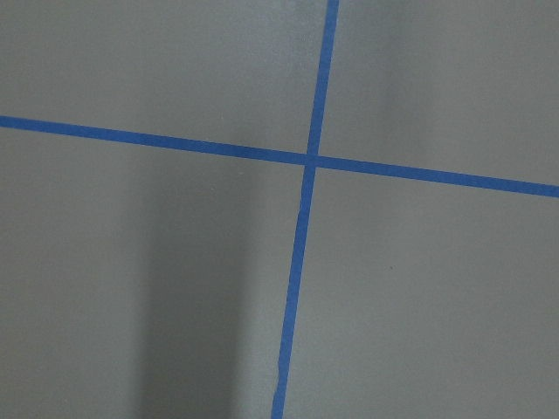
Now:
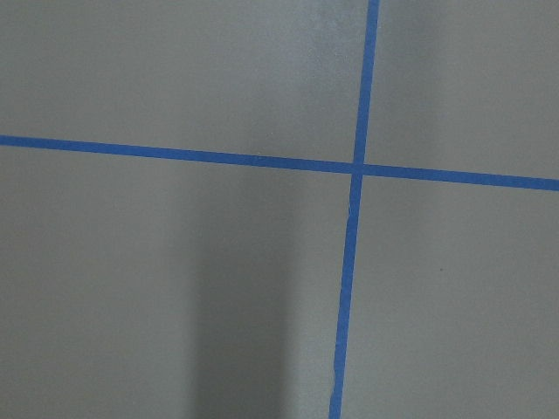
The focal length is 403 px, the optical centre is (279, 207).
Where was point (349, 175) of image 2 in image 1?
[302, 167]
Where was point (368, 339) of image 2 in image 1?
[314, 337]
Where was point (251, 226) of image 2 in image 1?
[197, 216]
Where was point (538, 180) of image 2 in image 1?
[493, 179]
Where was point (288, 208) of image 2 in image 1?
[237, 198]
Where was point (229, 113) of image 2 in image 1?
[177, 94]
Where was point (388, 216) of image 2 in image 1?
[340, 211]
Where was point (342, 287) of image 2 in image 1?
[290, 283]
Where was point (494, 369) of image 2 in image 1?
[439, 370]
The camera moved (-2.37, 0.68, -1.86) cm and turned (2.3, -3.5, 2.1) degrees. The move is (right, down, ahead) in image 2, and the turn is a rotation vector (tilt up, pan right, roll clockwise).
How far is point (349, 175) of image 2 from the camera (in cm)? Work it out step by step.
Match in image 1: (302, 167)
Lens distortion: small
Without the rotation = (302, 167) rotated by (-2.3, 3.5, -2.1) degrees = (326, 182)
Shift in x = 326 − 349 = -23 px
Pixels from centre = 326 − 279 = 47 px
Depth = (focal length × move right − pixels from centre × move ahead) ÷ shift = (403 × (-2.37) − 47 × (-1.86)) ÷ (-23) = (-955.11 − (-87.42)) ÷ (-23) = -867.69 ÷ (-23) = 37.7 cm
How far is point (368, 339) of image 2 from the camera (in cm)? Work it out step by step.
Match in image 1: (314, 337)
Lens distortion: small
Without the rotation = (314, 337) rotated by (-2.3, 3.5, -2.1) degrees = (345, 354)
Shift in x = 345 − 368 = -23 px
Pixels from centre = 345 − 279 = 66 px
Depth = (focal length × move right − pixels from centre × move ahead) ÷ shift = (403 × (-2.37) − 66 × (-1.86)) ÷ (-23) = (-955.11 − (-122.76)) ÷ (-23) = -832.35 ÷ (-23) = 36.2 cm
